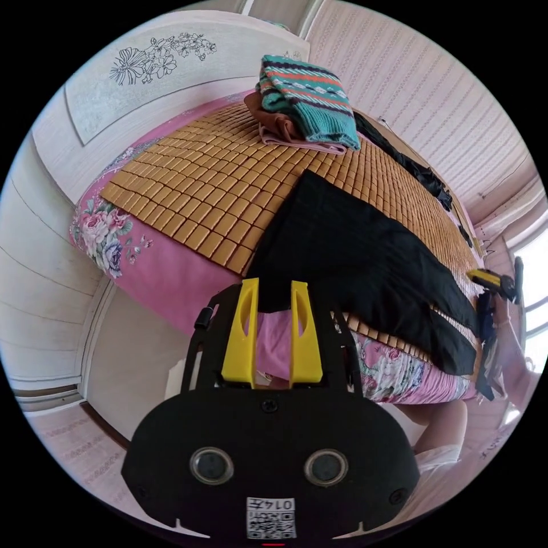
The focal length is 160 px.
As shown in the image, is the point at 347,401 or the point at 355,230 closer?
the point at 347,401

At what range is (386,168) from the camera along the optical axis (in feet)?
1.290

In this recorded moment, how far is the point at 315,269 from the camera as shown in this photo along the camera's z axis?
204 millimetres

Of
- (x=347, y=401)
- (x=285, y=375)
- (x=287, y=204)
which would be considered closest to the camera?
(x=347, y=401)

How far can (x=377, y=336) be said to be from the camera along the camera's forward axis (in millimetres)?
199

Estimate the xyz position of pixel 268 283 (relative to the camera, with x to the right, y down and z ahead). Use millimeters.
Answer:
(-9, 6, 192)

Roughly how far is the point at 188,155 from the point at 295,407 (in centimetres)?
38.0

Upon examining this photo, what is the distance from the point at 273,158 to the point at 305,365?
340 millimetres

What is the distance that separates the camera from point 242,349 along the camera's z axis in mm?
70

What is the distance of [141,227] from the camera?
17.6 centimetres

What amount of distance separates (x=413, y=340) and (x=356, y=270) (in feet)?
0.562

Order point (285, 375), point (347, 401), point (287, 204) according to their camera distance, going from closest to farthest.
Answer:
point (347, 401) < point (285, 375) < point (287, 204)

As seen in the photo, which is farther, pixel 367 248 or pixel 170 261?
pixel 367 248

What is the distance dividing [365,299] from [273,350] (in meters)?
0.141

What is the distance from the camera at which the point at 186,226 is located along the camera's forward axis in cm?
18.8

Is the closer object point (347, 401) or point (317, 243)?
point (347, 401)

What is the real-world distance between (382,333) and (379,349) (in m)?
0.025

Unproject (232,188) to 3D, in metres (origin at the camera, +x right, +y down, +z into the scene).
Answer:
(-0.069, -0.143, 0.223)

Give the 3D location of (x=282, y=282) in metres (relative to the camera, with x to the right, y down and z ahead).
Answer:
(0.008, 0.005, 0.194)

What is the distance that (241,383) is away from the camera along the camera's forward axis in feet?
0.193

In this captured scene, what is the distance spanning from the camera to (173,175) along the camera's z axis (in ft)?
0.678

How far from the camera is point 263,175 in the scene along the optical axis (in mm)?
243

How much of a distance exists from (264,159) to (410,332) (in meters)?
0.407
